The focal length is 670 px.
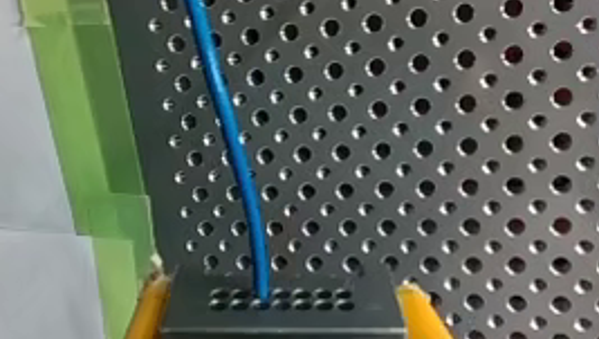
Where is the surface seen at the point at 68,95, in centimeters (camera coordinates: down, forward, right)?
(-4.1, 36.9, -12.7)

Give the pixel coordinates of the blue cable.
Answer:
(225,111)

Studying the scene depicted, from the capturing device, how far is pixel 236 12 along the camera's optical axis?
1.093ft

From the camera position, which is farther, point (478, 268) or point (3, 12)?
point (3, 12)

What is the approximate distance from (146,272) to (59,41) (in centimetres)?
13.7

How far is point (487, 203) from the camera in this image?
0.330 metres

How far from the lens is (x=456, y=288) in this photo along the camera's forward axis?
34.3cm

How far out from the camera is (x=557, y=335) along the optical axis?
341mm

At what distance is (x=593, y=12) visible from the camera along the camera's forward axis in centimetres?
29.5

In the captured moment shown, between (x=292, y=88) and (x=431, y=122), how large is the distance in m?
0.069

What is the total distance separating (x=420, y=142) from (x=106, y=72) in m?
0.168

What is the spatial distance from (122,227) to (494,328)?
21.1cm

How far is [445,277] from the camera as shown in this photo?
34.3cm

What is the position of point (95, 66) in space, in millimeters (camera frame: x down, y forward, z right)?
(-55, 360, -109)

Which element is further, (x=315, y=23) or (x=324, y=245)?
(x=324, y=245)

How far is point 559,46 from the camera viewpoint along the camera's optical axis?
1.004ft

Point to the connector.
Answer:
[283, 317]

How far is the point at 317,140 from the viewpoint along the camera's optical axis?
340mm
